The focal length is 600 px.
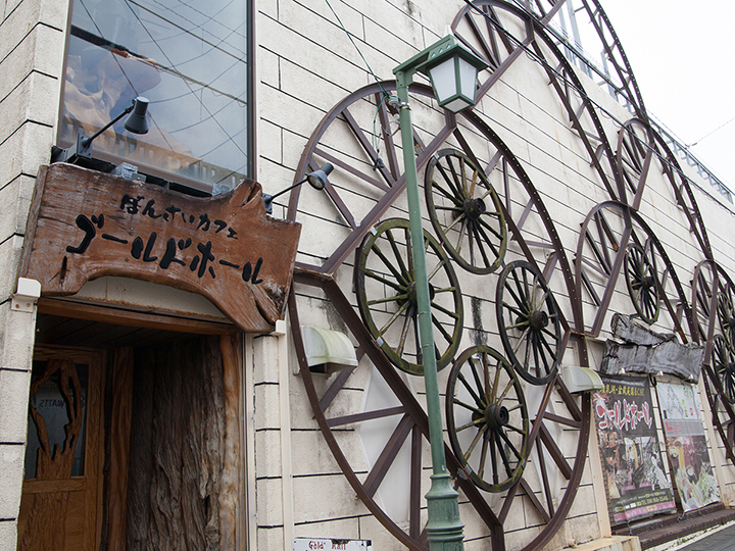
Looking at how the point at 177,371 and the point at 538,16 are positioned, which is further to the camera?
the point at 538,16

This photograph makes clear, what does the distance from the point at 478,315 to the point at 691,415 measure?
6.83m

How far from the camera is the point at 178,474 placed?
5.62 meters

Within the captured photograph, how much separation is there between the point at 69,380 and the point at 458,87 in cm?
480

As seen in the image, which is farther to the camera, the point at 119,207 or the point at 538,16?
the point at 538,16

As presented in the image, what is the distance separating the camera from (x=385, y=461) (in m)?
5.79

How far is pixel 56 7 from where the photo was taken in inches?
184

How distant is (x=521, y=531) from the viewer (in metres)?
7.17

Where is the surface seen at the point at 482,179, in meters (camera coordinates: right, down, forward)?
(1.63, -1.37, 8.49)

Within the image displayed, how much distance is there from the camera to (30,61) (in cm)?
445

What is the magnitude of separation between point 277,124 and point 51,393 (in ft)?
11.5

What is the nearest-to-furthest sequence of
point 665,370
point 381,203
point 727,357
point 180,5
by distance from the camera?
1. point 180,5
2. point 381,203
3. point 665,370
4. point 727,357

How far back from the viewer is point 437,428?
15.2 feet

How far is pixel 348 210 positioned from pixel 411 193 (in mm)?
1260

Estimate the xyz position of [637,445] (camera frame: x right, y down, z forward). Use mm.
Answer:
(4443, 2797, 9828)

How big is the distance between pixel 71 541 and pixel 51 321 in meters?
2.18

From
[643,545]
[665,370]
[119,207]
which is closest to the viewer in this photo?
[119,207]

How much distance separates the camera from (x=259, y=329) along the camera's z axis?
5.04m

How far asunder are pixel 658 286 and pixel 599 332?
3.21 metres

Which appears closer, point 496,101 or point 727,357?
point 496,101

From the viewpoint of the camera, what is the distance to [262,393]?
199 inches

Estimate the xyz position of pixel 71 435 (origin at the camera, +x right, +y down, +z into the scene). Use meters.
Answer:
(-2.93, 1.59, 5.93)

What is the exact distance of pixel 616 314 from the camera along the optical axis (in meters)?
10.5
